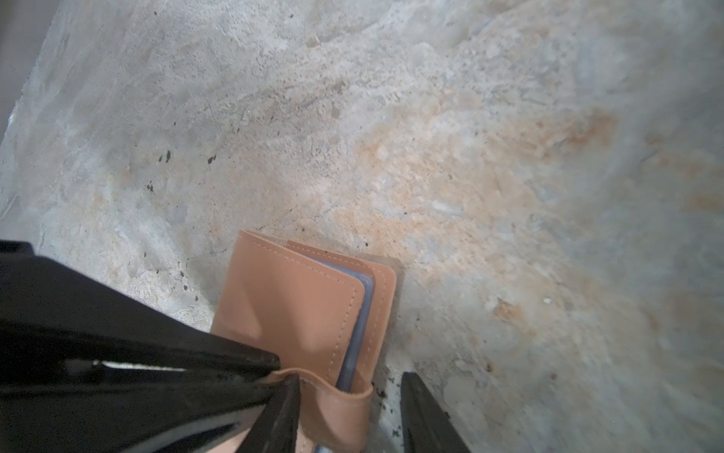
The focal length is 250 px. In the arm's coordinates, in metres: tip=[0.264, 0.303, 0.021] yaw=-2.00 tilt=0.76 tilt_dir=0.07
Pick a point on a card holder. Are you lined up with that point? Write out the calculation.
Card holder: at (305, 329)
Spot straight below the gripper: (348, 388)
Error right in the picture ≈ -0.017 m
Error up in the picture ≈ 0.020 m
Picture right, in the arm's axes = (cos(yaw), sin(yaw)) = (cos(-2.00), sin(-2.00)) = (-0.416, -0.909)
Picture up, in the arm's axes = (-sin(yaw), cos(yaw)) = (0.909, -0.416)
Move = error right × picture right + error up × picture up = -0.017 × (-0.416, -0.909) + 0.020 × (0.909, -0.416) = (0.025, 0.007) m
New position = tip + move = (0.264, 0.303) + (0.025, 0.007) = (0.289, 0.310) m
Distance to move = √(0.025² + 0.007²) = 0.026 m
Lined up (within 0.02 m)? 0.026 ≥ 0.02, so no
